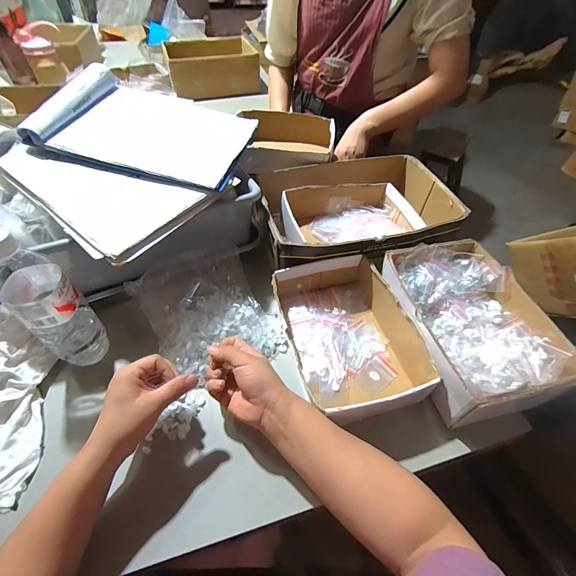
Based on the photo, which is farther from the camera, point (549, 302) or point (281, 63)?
point (281, 63)

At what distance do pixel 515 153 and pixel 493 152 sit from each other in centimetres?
12.8

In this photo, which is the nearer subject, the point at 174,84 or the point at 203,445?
the point at 203,445

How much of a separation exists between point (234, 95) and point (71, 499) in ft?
4.12

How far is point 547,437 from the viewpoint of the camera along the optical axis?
48.5 centimetres

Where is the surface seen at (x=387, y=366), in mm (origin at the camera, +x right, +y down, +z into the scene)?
(149, 118, 480)

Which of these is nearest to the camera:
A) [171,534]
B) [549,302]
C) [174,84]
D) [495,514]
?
[171,534]

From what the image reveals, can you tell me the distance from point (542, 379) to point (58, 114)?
30.87 inches

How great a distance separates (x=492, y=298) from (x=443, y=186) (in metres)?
0.23

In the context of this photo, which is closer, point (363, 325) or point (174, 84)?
point (363, 325)

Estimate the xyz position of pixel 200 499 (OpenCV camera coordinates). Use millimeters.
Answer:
(-101, 245, 371)

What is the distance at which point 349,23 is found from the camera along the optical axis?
2.384ft

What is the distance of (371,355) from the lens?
489 millimetres

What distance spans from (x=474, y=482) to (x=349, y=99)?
0.92m

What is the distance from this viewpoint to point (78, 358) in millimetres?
476

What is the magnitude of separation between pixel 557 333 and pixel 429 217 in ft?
1.03

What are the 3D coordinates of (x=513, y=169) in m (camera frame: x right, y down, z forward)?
(1.485, -0.782, 2.108)

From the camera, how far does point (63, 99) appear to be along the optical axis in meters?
0.52

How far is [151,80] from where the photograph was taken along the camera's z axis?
3.670 feet

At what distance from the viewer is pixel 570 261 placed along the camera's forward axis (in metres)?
0.45

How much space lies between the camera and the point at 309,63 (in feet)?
2.75

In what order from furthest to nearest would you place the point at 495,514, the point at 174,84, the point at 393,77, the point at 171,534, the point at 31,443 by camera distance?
1. the point at 174,84
2. the point at 393,77
3. the point at 495,514
4. the point at 31,443
5. the point at 171,534

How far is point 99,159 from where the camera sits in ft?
1.56
